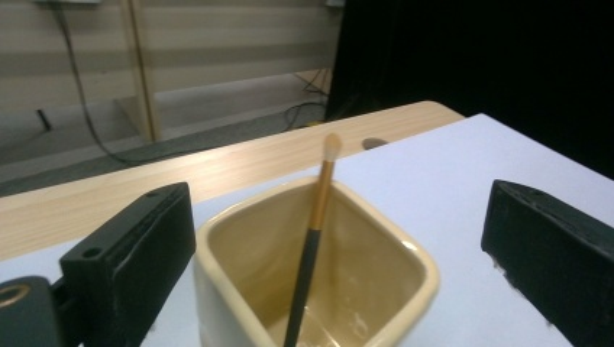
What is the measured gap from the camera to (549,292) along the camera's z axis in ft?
0.23

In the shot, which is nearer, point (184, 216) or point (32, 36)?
point (184, 216)

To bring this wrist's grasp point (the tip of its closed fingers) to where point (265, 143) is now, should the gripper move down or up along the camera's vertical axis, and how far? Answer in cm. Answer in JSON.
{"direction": "up", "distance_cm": 4.6}

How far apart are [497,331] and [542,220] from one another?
21.4 centimetres

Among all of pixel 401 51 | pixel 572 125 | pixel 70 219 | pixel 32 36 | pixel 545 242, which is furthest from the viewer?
pixel 401 51

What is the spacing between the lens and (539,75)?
0.87 m

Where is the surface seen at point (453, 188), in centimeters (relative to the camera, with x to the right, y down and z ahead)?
(17.2, 1.8, 36.8)

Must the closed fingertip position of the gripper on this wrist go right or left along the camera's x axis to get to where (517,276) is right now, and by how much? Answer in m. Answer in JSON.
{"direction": "right", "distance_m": 0.044}

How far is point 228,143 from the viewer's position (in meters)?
1.52

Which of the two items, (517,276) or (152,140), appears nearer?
(517,276)

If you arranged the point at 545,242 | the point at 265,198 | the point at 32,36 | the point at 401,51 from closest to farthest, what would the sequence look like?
the point at 545,242 → the point at 265,198 → the point at 32,36 → the point at 401,51

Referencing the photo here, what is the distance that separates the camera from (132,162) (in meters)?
1.30

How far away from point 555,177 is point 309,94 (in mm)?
1760

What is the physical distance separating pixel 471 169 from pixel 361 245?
12.26 inches

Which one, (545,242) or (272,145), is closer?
(545,242)

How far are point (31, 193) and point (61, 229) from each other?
2.46 inches

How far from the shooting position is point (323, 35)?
1669 millimetres

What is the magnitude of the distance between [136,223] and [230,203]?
231 millimetres

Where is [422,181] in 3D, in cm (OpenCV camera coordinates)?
(13.5, 1.0, 37.0)

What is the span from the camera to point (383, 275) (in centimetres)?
15.6

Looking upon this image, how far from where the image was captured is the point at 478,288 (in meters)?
0.26

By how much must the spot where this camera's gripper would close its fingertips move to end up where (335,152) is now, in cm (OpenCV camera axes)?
(0.4, -1.8, 4.5)

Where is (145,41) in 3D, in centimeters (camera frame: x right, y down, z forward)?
(-59.3, -48.3, 114.0)

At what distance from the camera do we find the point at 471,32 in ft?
3.34

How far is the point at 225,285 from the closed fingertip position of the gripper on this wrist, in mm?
50

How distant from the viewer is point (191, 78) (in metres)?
1.34

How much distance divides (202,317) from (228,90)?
1775mm
